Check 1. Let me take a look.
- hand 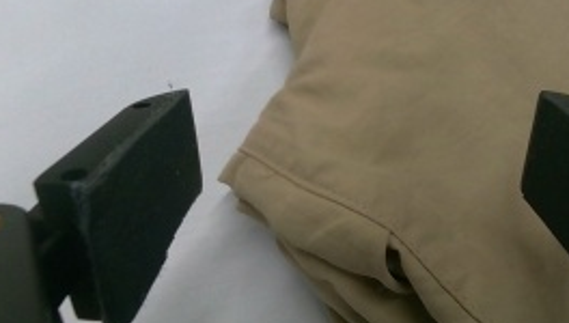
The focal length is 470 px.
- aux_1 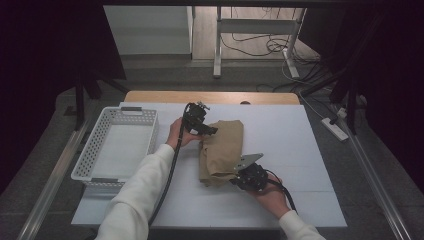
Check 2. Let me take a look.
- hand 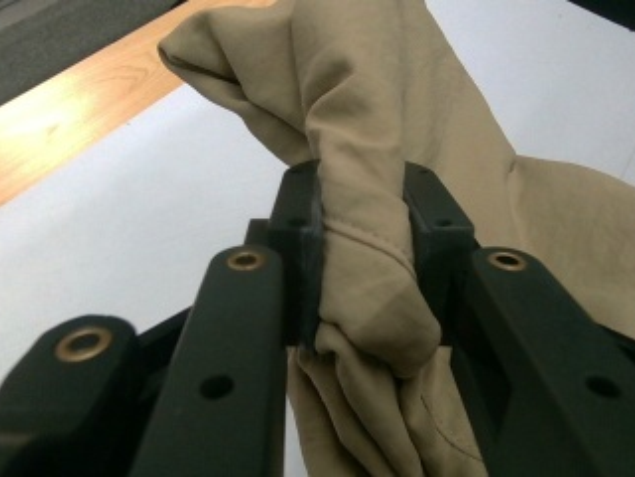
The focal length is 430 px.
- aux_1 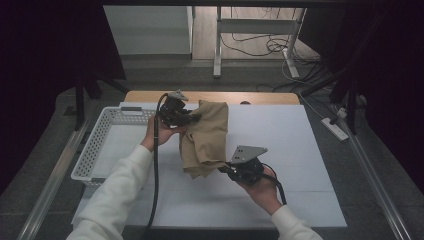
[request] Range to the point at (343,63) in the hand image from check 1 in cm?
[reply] roughly 11.1 centimetres
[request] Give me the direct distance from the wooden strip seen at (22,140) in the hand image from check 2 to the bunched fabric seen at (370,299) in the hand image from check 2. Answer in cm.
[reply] roughly 33.2 centimetres
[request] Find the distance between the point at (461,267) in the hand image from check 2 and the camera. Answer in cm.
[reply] roughly 8.8 centimetres
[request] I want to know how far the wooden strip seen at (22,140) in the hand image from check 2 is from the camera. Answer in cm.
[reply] roughly 31.4 centimetres
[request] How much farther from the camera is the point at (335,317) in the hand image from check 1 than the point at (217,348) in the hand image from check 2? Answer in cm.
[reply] 7.0 centimetres
